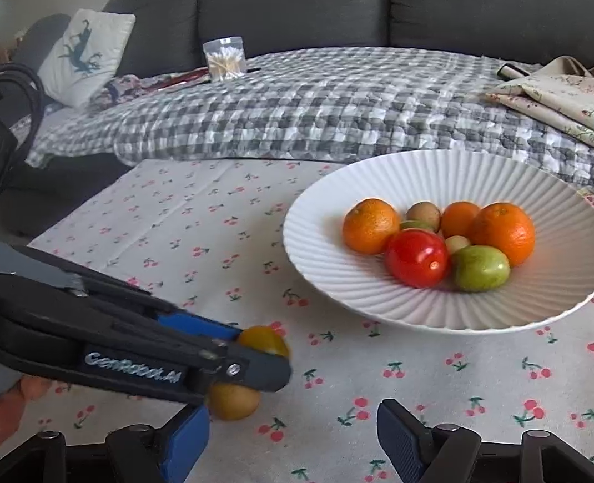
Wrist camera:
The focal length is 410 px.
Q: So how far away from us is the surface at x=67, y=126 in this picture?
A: approximately 89.3 cm
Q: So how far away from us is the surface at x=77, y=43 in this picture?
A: approximately 120.0 cm
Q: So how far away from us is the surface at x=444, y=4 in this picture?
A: approximately 72.7 cm
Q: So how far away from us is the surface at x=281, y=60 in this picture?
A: approximately 83.3 cm
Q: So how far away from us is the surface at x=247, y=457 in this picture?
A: approximately 17.4 cm
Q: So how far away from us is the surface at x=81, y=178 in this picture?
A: approximately 73.1 cm
